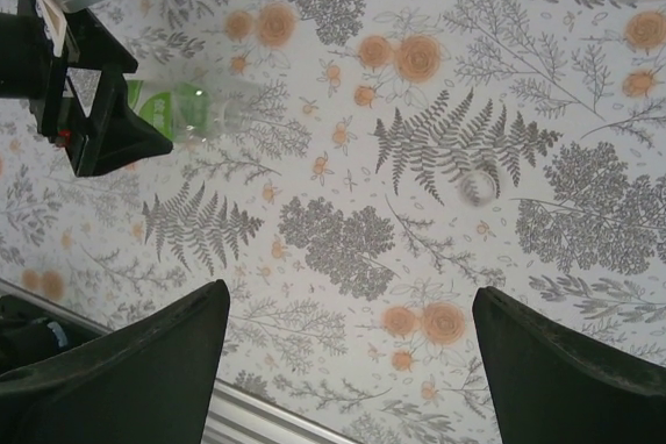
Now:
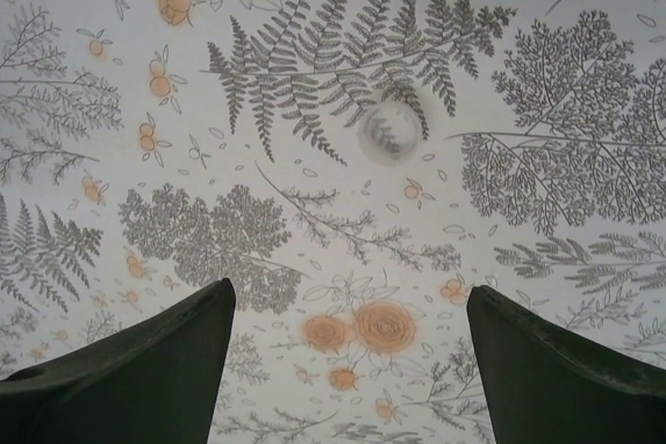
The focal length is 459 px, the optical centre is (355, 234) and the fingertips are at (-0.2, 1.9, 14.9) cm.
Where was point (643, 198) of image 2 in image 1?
[628, 257]
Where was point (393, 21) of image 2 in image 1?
[491, 127]
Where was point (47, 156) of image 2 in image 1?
[247, 166]
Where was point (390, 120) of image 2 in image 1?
[477, 182]
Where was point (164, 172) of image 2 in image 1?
[322, 189]
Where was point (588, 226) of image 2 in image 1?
[592, 270]
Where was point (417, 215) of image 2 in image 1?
[482, 245]
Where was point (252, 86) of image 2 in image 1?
[397, 148]
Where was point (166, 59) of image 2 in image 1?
[349, 123]
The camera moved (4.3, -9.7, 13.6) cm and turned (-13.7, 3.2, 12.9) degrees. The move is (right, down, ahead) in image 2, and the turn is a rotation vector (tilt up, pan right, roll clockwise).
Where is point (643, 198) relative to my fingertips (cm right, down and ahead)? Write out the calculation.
In image 1: (628, 257)
Lens distortion: small
Without the rotation = (628, 257) rotated by (13.7, -3.2, -12.9) degrees = (588, 89)
Shift in y = 89 - 198 = -109 px
Pixels from centre = 89 - 234 = -145 px
Depth = (focal length × move down - pixels from centre × move ahead) / shift = (459 × (-9.7) - (-145) × 13.6) / (-109) = (-4452.3 - (-1972)) / (-109) = -2480.3 / (-109) = 22.8 cm
Right of the camera ≈ 14.5 cm
Down from the camera ≈ -1.8 cm
From the fingertips = (right, down, depth) - fingertips = (14.5, -1.8, 22.8) - (-0.2, 1.9, 14.9) = (14.7, -3.7, 7.9) cm
If I closed now, would that point be between the fingertips? no
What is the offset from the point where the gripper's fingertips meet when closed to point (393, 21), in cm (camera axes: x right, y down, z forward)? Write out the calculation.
In image 1: (491, 127)
Lens distortion: small
Without the rotation = (491, 127) rotated by (13.7, -3.2, -12.9) degrees = (433, -23)
Shift in y = -23 - 21 = -44 px
Pixels from centre = -23 - 234 = -257 px
Depth = (focal length × move down - pixels from centre × move ahead) / shift = (459 × (-9.7) - (-257) × 13.6) / (-44) = (-4452.3 - (-3495.2)) / (-44) = -957.1 / (-44) = 21.8 cm
Right of the camera = (x - centre x) × depth / focal length = (393 - 355) × 21.8 / 459 = 1.8 cm
Down from the camera = (y - centre y) × depth / focal length = (21 - 234) × 21.8 / 459 = -10.1 cm
From the fingertips = (right, down, depth) - fingertips = (1.8, -10.1, 21.8) - (-0.2, 1.9, 14.9) = (2.0, -12.0, 6.9) cm
If I closed now, would that point be between the fingertips? no
